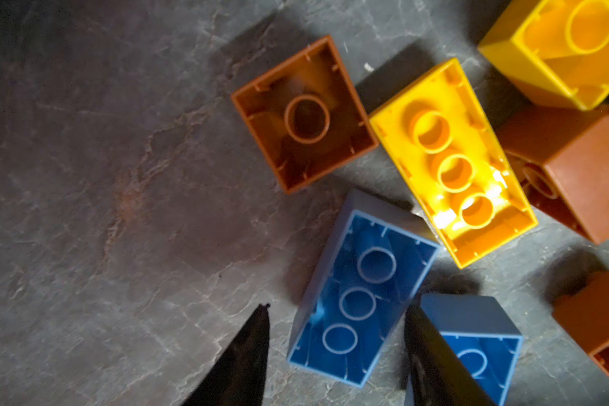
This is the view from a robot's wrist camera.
Input: depth from camera for the small blue brick at (380, 250)
Roughly is fine.
Output: about 9 cm
Input: Aligning with the brown lego at (320, 129). Lateral correction? Vertical correction? Roughly is fine.
Output: left by 0 cm / up by 6 cm
Input: With depth held fixed, what translation aligns the gripper with the small blue brick at (380, 250)? Roughly is fine.
Output: right by 2 cm / up by 2 cm
Input: If the gripper moves 3.1 cm in the direction it points, is it still short of the brown lego at (320, 129), or not? Return a boolean.
Output: false
